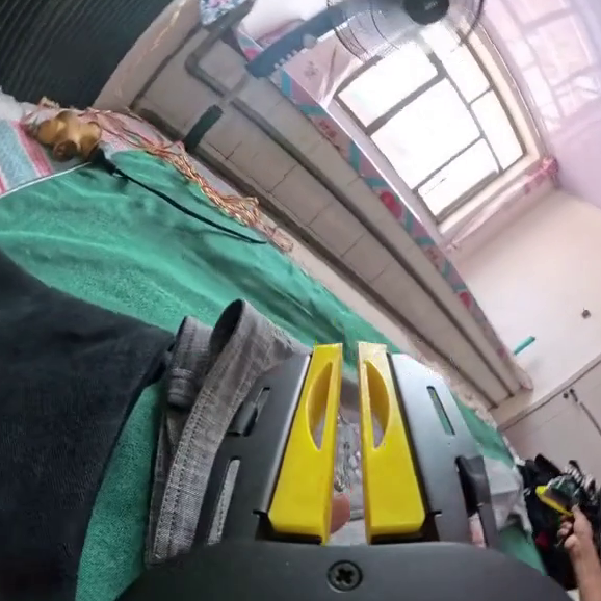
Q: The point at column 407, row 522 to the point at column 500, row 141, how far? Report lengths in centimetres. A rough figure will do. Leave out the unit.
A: 507
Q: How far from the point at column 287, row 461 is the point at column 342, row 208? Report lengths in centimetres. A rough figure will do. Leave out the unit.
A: 155
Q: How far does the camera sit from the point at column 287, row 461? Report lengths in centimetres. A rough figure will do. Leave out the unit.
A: 7
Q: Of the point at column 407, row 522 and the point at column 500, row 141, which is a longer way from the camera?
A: point at column 500, row 141
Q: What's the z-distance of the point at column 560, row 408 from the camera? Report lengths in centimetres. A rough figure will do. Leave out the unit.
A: 216
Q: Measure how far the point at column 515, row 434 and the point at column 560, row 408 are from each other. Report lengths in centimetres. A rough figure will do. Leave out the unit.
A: 62
